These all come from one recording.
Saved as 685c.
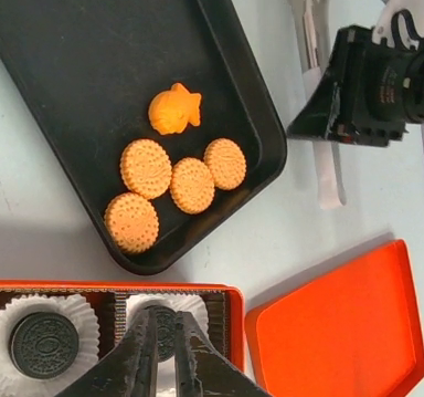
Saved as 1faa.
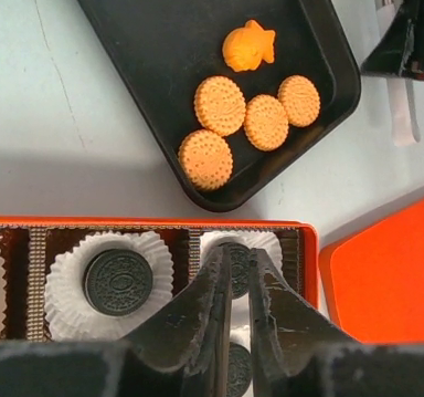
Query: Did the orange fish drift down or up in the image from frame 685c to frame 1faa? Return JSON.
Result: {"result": "up"}
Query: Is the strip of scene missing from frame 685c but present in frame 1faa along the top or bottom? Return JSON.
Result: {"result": "bottom"}
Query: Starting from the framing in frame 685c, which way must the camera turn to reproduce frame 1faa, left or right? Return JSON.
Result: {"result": "left"}
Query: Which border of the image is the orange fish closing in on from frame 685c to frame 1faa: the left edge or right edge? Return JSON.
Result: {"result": "right edge"}
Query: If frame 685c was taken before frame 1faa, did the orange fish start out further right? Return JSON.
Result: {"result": "no"}
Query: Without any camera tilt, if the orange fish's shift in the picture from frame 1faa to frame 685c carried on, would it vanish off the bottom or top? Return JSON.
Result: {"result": "bottom"}
